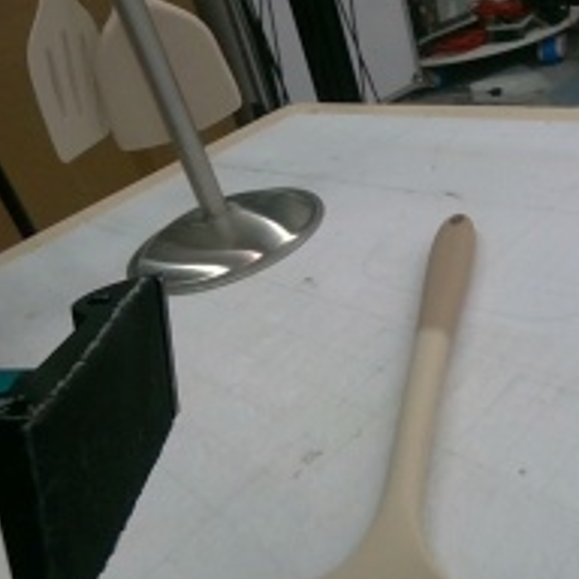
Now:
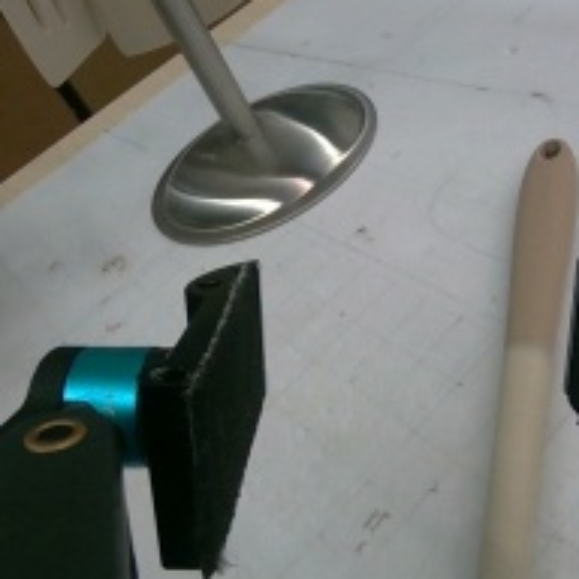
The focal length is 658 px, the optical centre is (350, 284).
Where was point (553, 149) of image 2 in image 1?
[458, 219]
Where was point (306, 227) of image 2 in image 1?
[262, 279]
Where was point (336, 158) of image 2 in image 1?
[286, 237]
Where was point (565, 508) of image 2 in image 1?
[456, 435]
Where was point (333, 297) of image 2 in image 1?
[282, 322]
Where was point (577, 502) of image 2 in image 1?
[465, 430]
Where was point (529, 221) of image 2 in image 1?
[437, 259]
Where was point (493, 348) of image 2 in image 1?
[407, 346]
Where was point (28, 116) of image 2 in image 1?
out of view
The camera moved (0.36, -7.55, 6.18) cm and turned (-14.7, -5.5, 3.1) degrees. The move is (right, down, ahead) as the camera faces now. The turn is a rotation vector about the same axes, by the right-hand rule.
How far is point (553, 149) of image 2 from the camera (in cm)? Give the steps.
Same point in image 1: (458, 219)
Lens distortion: small
Without the rotation = (458, 219) rotated by (14.7, 5.5, -3.1) degrees = (525, 28)
Parallax in y = 28 − 149 = -121 px
Pixels from centre = 28 − 284 = -256 px
Depth = (focal length × move down − pixels from centre × move ahead) ÷ parallax = (658 × (-7.55) − (-256) × 6.18) ÷ (-121) = (-4967.9 − (-1582.08)) ÷ (-121) = -3385.82 ÷ (-121) = 28.0 cm
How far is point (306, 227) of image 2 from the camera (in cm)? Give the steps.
Same point in image 1: (262, 279)
Lens distortion: small
Without the rotation = (262, 279) rotated by (14.7, 5.5, -3.1) degrees = (319, 110)
Parallax in y = 110 − 227 = -117 px
Pixels from centre = 110 − 284 = -174 px
Depth = (focal length × move down − pixels from centre × move ahead) ÷ parallax = (658 × (-7.55) − (-174) × 6.18) ÷ (-117) = (-4967.9 − (-1075.32)) ÷ (-117) = -3892.58 ÷ (-117) = 33.3 cm
